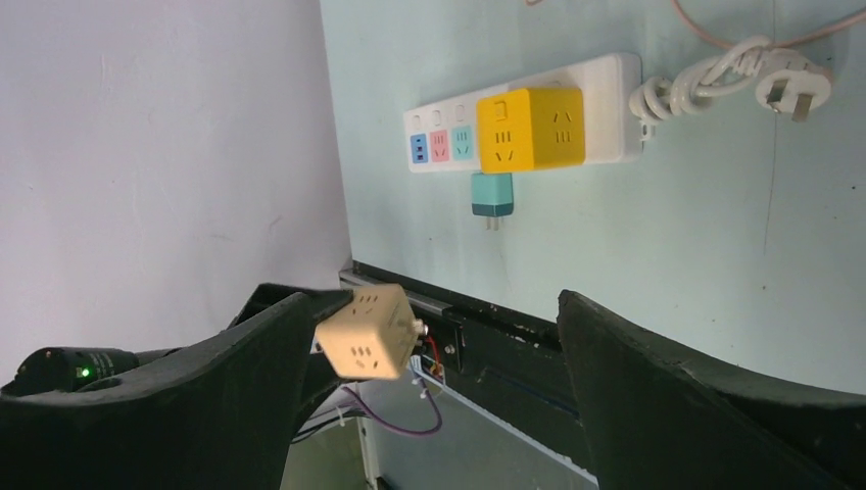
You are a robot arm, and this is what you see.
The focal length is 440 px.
The real width of the yellow adapter at pixel [530, 117] is roughly 2.2 inches.
Measured along its longest side, the yellow adapter at pixel [530, 117] is about 3.2 inches.
Along the camera's viewing axis, the yellow adapter at pixel [530, 117] is 12.1 inches out.
The physical width of the beige plug at pixel [368, 334] comes out to 2.9 inches.
The z-distance from the camera to the power strip at pixel [440, 125] is 19.3 inches.
